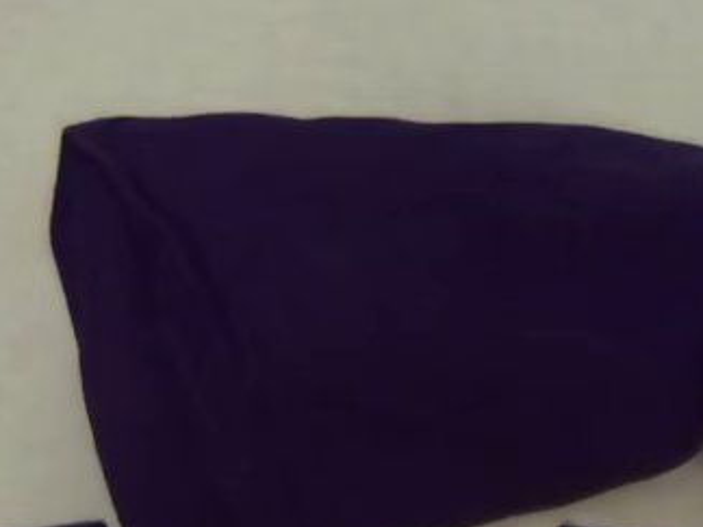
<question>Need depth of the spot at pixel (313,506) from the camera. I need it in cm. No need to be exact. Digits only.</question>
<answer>25</answer>
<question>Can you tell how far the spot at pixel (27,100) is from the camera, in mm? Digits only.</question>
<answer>353</answer>
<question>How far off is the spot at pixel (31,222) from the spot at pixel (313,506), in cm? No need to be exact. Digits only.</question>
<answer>19</answer>
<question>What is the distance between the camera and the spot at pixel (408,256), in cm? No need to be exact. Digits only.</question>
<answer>28</answer>
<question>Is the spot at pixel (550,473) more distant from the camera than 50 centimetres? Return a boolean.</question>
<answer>false</answer>
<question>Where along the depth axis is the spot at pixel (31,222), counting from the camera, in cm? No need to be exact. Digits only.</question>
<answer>32</answer>
